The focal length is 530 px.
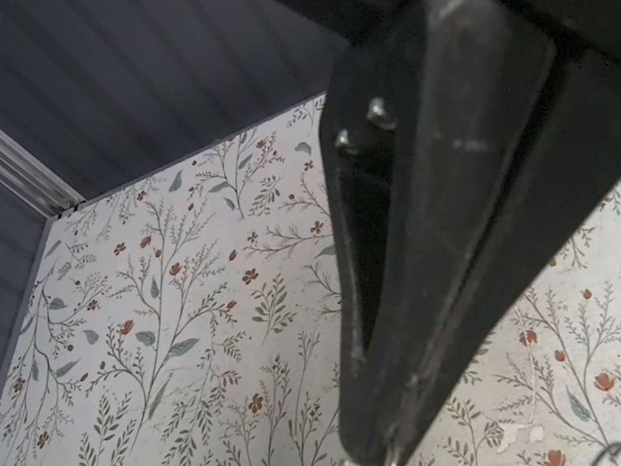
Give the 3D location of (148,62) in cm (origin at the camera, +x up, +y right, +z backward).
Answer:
(18.4, -18.6, -68.9)

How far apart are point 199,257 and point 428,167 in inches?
20.34

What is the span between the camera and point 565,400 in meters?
0.319

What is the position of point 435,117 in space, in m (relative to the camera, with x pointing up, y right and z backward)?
(0.016, 0.020, -0.083)

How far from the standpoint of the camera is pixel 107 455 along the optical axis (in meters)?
0.490

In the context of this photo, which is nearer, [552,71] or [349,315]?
[552,71]

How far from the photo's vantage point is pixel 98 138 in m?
0.771

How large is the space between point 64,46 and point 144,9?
4.29 inches

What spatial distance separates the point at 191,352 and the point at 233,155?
23.9cm

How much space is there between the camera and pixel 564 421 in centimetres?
31.2

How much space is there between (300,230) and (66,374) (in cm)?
28.9

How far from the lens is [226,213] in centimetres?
60.1

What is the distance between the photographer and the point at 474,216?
0.087 meters

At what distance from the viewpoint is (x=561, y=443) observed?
305 mm

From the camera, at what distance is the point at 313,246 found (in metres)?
0.508

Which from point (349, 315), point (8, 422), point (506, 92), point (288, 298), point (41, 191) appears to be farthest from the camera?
point (41, 191)

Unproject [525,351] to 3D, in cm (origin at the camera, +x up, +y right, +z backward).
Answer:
(-7.7, 15.1, -35.0)

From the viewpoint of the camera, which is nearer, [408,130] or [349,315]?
[408,130]

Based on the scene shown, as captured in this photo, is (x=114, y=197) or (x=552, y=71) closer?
(x=552, y=71)

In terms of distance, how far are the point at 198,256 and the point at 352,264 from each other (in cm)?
48.1

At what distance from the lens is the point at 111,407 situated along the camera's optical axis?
0.522m

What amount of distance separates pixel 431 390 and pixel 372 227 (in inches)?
1.60

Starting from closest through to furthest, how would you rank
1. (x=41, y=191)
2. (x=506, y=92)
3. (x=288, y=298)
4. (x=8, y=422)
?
(x=506, y=92) < (x=288, y=298) < (x=8, y=422) < (x=41, y=191)
